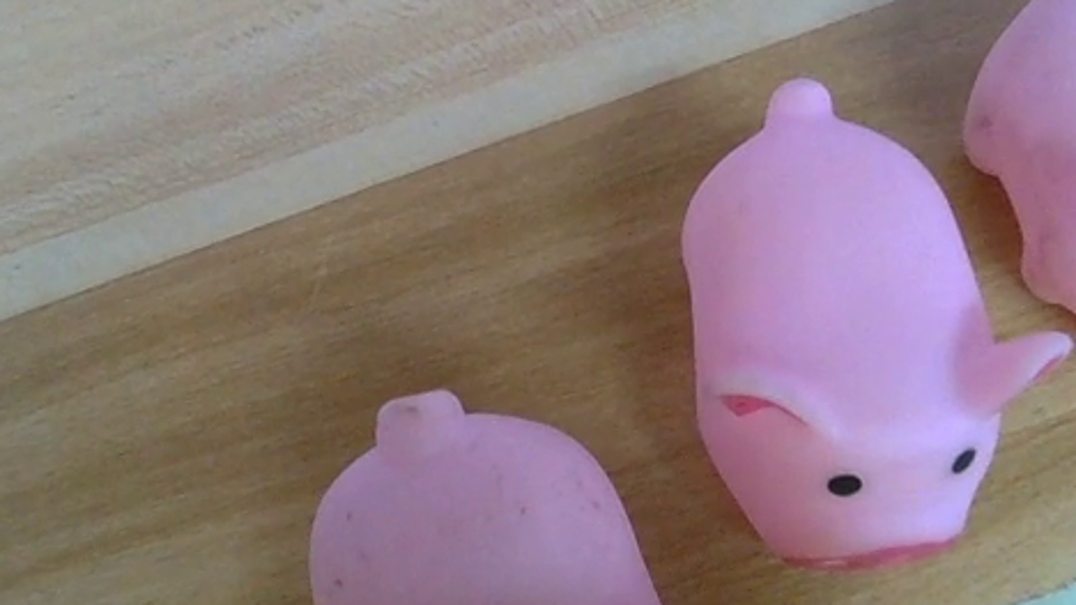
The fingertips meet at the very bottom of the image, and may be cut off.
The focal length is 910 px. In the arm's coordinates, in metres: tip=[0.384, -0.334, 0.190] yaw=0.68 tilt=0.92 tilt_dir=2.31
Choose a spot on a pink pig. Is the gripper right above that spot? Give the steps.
Pink pig: at (488, 599)
Where the gripper would land: (516, 594)
Error right in the image ≈ -0.001 m
Error up in the image ≈ -0.003 m
Image right, in the arm's axes = (cos(yaw), sin(yaw)) = (cos(0.68), sin(0.68)) = (0.778, 0.629)
Image up, in the arm's axes = (-sin(yaw), cos(yaw)) = (-0.629, 0.778)
Move = error right × image right + error up × image up = -0.001 × (0.778, 0.629) + (-0.003) × (-0.629, 0.778) = (0.001, -0.003) m
Target = tip + move = (0.384, -0.334) + (0.001, -0.003) = (0.385, -0.337) m
Length of the move = √(0.001² + (-0.003)²) = 0.003 m
Lined up (within 0.02 m)? 0.003 < 0.02, so yes
